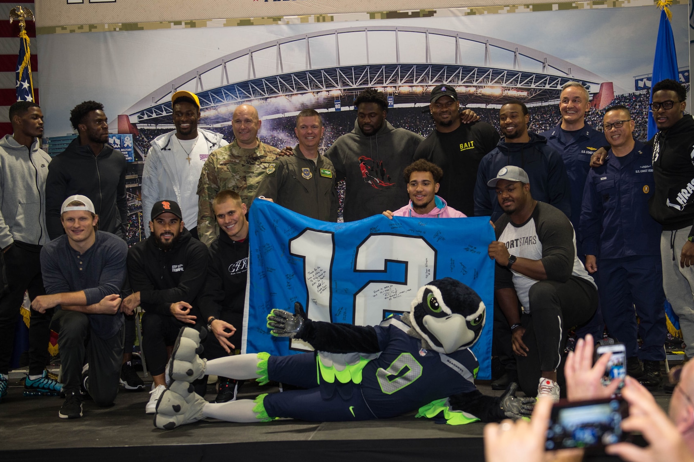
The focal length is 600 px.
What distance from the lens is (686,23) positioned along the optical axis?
5533 millimetres

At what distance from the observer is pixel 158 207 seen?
14.1ft

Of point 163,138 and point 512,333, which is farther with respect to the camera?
point 163,138

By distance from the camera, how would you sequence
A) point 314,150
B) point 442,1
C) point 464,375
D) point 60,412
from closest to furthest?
point 464,375 → point 60,412 → point 314,150 → point 442,1

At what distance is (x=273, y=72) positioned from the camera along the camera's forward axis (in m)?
5.85

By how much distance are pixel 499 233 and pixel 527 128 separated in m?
1.59

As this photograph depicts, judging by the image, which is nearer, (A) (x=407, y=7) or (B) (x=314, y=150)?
(B) (x=314, y=150)

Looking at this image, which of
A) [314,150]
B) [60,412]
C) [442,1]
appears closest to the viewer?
[60,412]

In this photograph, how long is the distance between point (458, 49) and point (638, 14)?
5.62 ft

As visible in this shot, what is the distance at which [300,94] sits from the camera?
5862mm

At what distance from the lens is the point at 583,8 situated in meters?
5.63

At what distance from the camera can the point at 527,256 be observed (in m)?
3.95

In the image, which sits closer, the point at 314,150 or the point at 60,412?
the point at 60,412

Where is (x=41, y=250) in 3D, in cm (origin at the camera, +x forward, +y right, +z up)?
(442, -227, -15)

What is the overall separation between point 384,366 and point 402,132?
7.60 ft

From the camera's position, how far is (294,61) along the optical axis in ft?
19.1

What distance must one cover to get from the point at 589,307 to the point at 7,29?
6.95 m

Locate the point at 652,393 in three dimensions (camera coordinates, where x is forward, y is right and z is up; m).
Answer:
(4.00, 2.03, -1.08)

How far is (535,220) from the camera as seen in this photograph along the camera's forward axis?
3.95 metres

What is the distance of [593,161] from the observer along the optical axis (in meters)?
4.65

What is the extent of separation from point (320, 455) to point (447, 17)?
4320 millimetres

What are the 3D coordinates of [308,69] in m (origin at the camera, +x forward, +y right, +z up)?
(5.83, -0.38, 1.59)

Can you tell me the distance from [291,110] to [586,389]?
4918 millimetres
